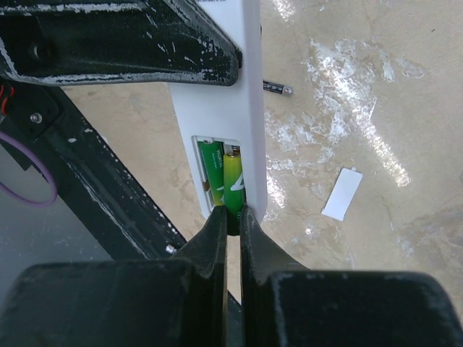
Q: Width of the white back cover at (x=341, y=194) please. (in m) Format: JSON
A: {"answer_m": 0.025}
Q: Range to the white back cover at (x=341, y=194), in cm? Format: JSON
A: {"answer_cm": 32.6}
